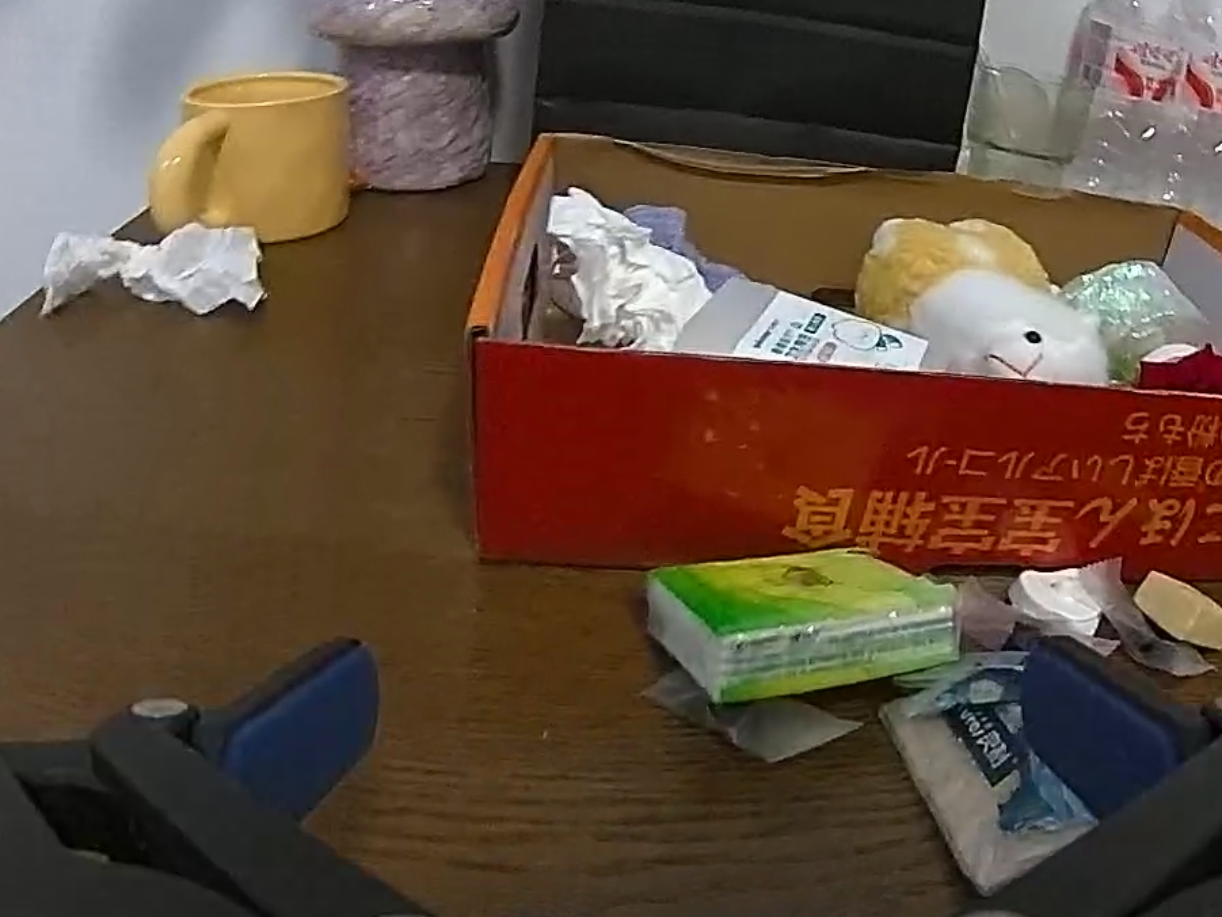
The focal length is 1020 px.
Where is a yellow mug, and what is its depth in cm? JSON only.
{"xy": [261, 155], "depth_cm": 47.7}
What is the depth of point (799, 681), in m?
0.229
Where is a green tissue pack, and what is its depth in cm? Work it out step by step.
Location: (803, 623)
Edges: (657, 640), (953, 607)
Apparent size = sqrt((953 - 657)**2 + (640 - 607)**2) = 298 px
Physical size ~ 7.4 cm
Depth = focal length * physical size / apparent size = 1020 * 7.4 / 298 = 25.3 cm
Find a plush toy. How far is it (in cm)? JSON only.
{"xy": [993, 311], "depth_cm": 38.3}
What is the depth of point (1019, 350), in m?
0.368
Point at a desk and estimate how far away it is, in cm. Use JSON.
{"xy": [166, 548], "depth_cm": 27.4}
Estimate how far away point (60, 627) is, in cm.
23.5
